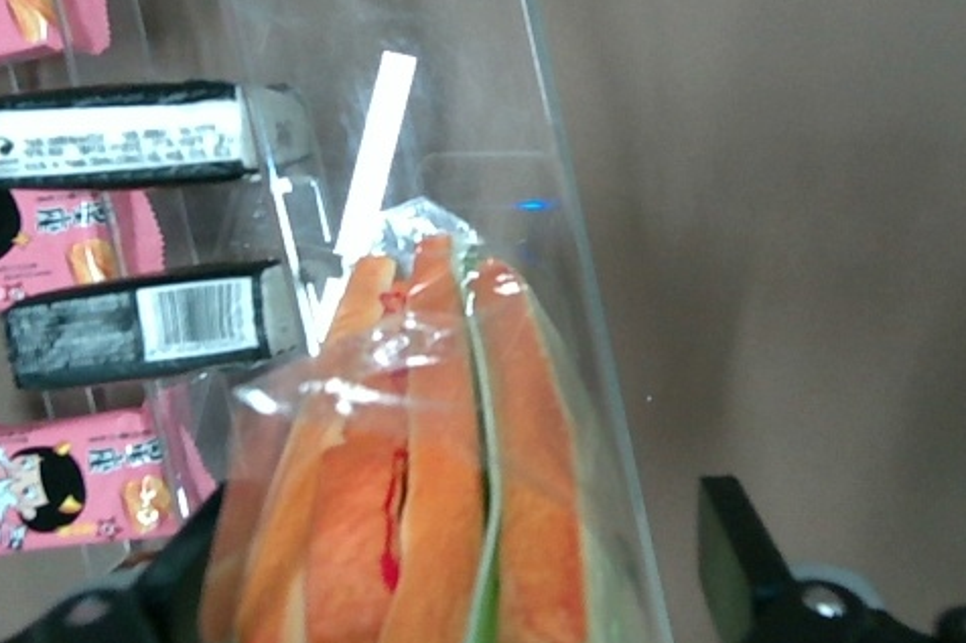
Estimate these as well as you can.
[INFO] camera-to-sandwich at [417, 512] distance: 4.5 inches.
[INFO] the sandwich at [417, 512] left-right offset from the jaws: Left by 0.3 inches.
